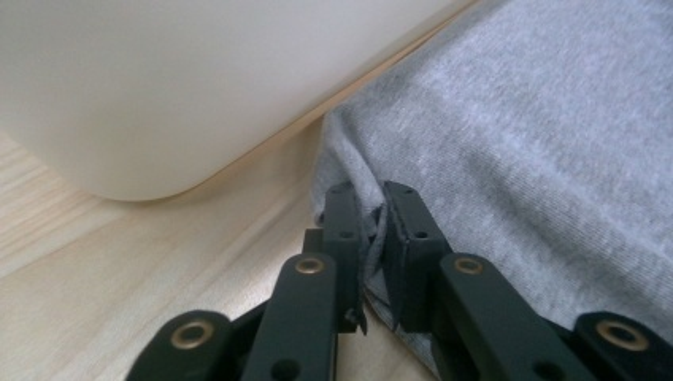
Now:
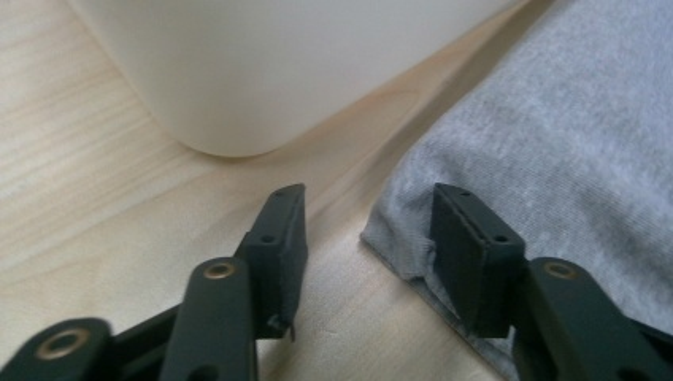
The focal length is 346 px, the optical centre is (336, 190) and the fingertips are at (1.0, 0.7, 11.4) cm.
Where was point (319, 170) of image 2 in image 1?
[241, 207]
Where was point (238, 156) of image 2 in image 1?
[150, 199]
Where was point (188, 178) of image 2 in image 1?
[93, 227]
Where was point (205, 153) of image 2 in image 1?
[112, 199]
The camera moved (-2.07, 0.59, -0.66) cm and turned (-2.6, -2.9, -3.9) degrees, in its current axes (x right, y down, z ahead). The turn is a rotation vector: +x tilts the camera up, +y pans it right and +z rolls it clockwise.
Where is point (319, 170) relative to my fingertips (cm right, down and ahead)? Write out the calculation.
Same point in image 1: (241, 207)
Lens distortion: small
With the camera's turn undone = (241, 207) rotated by (2.6, 2.9, 3.9) degrees = (259, 185)
Parallax in x = 259 - 319 = -60 px
Pixels from centre = 259 - 336 = -77 px
Depth = (focal length · move right - pixels from centre · move ahead) / parallax = (346 · (-2.07) - (-77) · (-0.66)) / (-60) = (-716.22 - 50.82) / (-60) = -767.04 / (-60) = 12.8 cm
Right of the camera = (x - centre x) · depth / focal length = (319 - 336) · 12.8 / 346 = -0.6 cm
Down from the camera = (y - centre y) · depth / focal length = (170 - 190) · 12.8 / 346 = -0.7 cm
From the fingertips = (right, down, depth) - fingertips = (-0.6, -0.7, 12.8) - (1.0, 0.7, 11.4) = (-1.6, -1.4, 1.4) cm
Between the fingers? no
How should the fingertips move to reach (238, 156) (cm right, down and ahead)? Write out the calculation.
Same point in image 1: (150, 199)
Lens distortion: small
With the camera's turn undone = (150, 199) rotated by (2.6, 2.9, 3.9) degrees = (172, 172)
Parallax in x = 172 - 238 = -66 px
Pixels from centre = 172 - 336 = -164 px
Depth = (focal length · move right - pixels from centre · move ahead) / parallax = (346 · (-2.07) - (-164) · (-0.66)) / (-66) = (-716.22 - 108.24) / (-66) = -824.46 / (-66) = 12.5 cm
Right of the camera = (x - centre x) · depth / focal length = (238 - 336) · 12.5 / 346 = -3.5 cm
Down from the camera = (y - centre y) · depth / focal length = (156 - 190) · 12.5 / 346 = -1.2 cm
From the fingertips = (right, down, depth) - fingertips = (-3.5, -1.2, 12.5) - (1.0, 0.7, 11.4) = (-4.5, -1.9, 1.1) cm
Between the fingers? no
